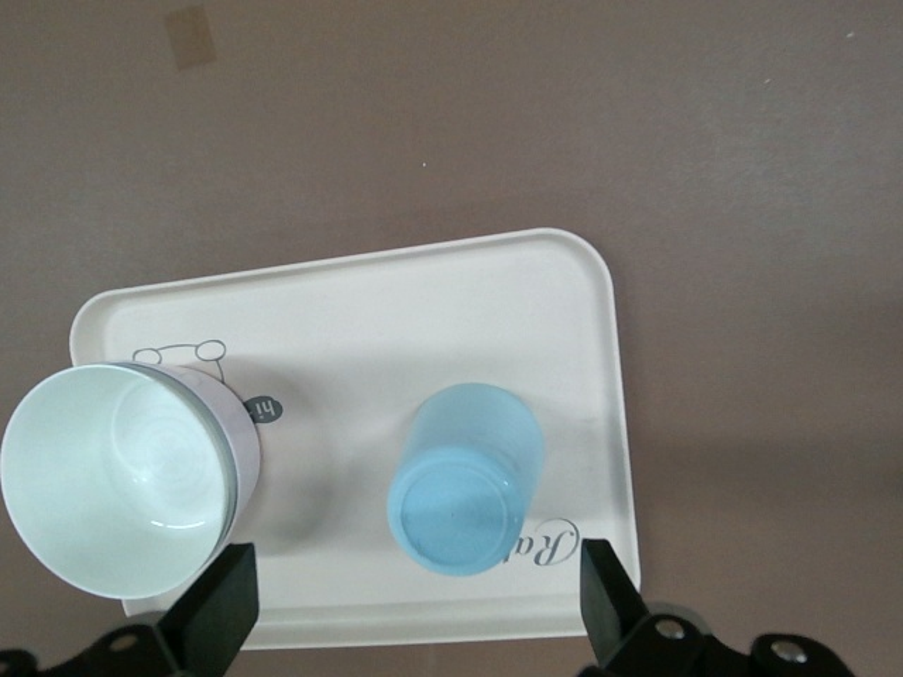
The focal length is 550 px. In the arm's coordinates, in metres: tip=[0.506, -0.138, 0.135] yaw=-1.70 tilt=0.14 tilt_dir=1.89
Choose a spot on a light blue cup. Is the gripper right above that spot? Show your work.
Light blue cup: at (466, 480)
Spot straight below the gripper: (447, 480)
Offset right in the image ≈ 0.008 m
Offset up in the image ≈ 0.000 m
Image right, in the arm's axes = (cos(yaw), sin(yaw)) = (cos(-1.70), sin(-1.70)) = (-0.129, -0.992)
Image up, in the arm's axes = (-sin(yaw), cos(yaw)) = (0.992, -0.129)
Move = offset right * image right + offset up * image up = 0.008 * (-0.129, -0.992) + 0.000 * (0.992, -0.129) = (-0.001, -0.008) m
Target = tip + move = (0.506, -0.138) + (-0.001, -0.008) = (0.505, -0.146) m
Distance to move = sqrt((-0.001)^2 + (-0.008)^2) = 0.008 m
Lined up (within 0.02 m)? 0.008 < 0.02, so yes
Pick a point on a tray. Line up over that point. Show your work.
Tray: at (333, 346)
Spot straight below the gripper: (447, 480)
Offset right in the image ≈ -0.074 m
Offset up in the image ≈ 0.041 m
Image right, in the arm's axes = (cos(yaw), sin(yaw)) = (cos(-1.70), sin(-1.70)) = (-0.129, -0.992)
Image up, in the arm's axes = (-sin(yaw), cos(yaw)) = (0.992, -0.129)
Move = offset right * image right + offset up * image up = -0.074 * (-0.129, -0.992) + 0.041 * (0.992, -0.129) = (0.050, 0.068) m
Target = tip + move = (0.506, -0.138) + (0.050, 0.068) = (0.556, -0.070) m
Distance to move = sqrt(0.050^2 + 0.068^2) = 0.084 m
Lined up to begin with (within 0.02 m)? 0.084 >= 0.02, so no
